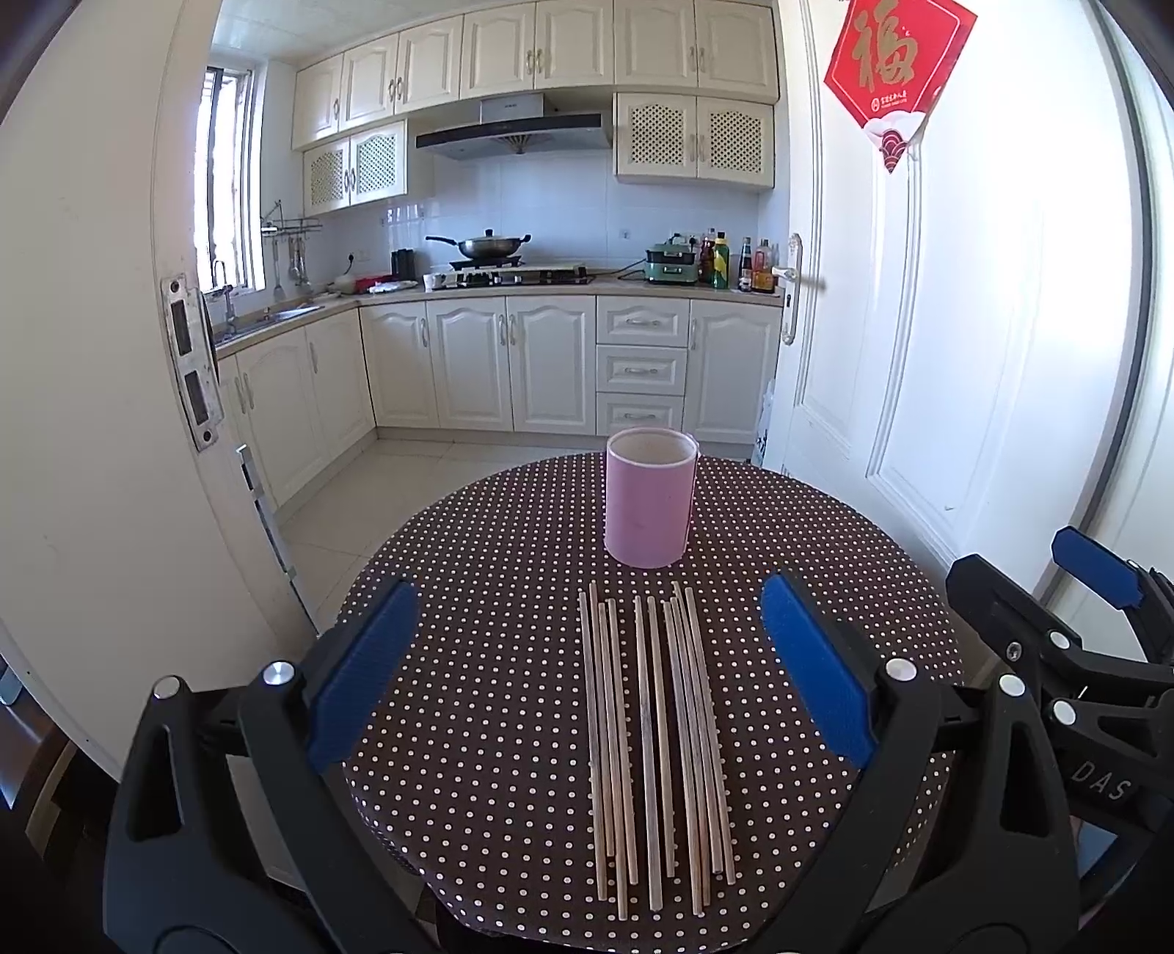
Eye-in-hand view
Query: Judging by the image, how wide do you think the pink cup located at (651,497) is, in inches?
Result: Just about 2.9 inches.
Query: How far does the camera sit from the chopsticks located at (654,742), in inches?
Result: It's about 9.4 inches away.
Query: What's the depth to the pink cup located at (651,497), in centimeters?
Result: The pink cup located at (651,497) sits about 35.3 centimeters away.
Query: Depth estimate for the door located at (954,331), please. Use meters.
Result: It's 0.398 meters away.
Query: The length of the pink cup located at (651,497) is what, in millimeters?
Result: My estimate is 123 millimeters.
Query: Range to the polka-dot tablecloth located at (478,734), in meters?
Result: The camera is 0.240 meters from the polka-dot tablecloth located at (478,734).
